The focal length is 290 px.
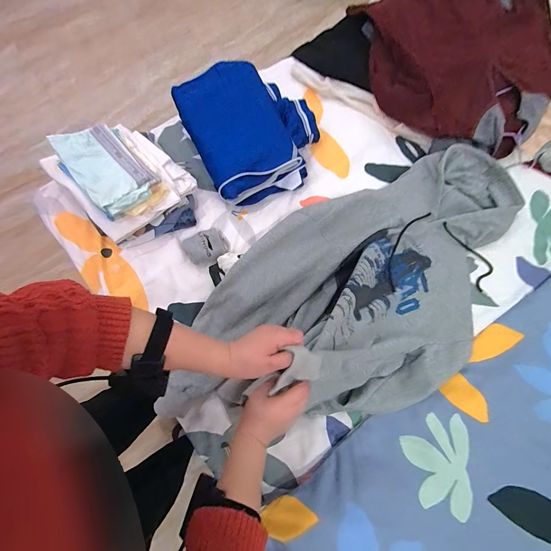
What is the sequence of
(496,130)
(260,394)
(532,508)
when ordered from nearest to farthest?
(260,394), (532,508), (496,130)

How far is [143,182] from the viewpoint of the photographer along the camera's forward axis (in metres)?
0.611

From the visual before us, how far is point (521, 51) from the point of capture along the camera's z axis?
0.764 metres

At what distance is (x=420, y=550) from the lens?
1.750 ft

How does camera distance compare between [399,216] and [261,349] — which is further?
[399,216]

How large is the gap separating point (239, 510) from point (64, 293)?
0.301 m

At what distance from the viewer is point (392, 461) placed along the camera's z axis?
1.934 feet

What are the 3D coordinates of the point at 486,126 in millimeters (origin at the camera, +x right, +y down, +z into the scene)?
(538, -381, 749)

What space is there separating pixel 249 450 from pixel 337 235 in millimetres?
510

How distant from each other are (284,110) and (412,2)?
52.4 cm

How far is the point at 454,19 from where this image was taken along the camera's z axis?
2.643 ft

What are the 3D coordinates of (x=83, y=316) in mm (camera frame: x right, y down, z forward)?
(-188, 40, 287)

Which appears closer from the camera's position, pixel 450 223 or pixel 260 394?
pixel 260 394

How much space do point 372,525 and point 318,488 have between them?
0.109 metres

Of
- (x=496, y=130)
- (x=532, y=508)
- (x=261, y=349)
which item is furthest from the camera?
(x=496, y=130)

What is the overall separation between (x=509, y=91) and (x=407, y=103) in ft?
0.844

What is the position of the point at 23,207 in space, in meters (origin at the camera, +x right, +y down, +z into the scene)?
(-1.181, -0.320, 1.377)

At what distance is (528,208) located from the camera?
2.576 ft

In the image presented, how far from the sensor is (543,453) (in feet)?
1.987

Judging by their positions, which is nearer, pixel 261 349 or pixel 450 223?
pixel 261 349

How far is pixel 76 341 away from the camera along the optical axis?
27.9 cm

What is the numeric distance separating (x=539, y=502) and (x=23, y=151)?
7.216 ft

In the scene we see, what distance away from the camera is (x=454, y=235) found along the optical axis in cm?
73.9
